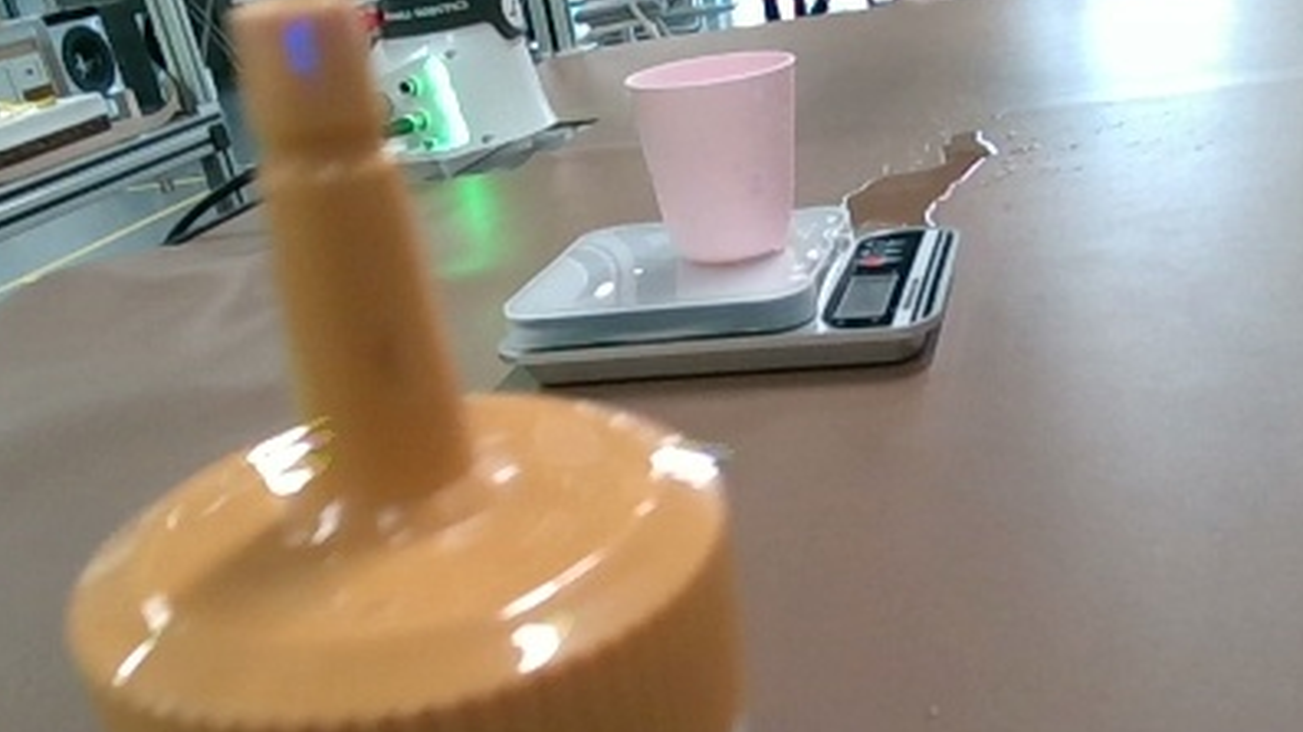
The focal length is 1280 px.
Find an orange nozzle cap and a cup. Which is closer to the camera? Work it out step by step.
Orange nozzle cap: pixel (408, 625), depth: about 9.3 cm
Cup: pixel (720, 149), depth: about 55.4 cm
Depths: 9.3 < 55.4
Answer: orange nozzle cap
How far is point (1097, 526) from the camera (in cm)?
39.5
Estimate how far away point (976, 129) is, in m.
0.924
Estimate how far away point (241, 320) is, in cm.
78.8
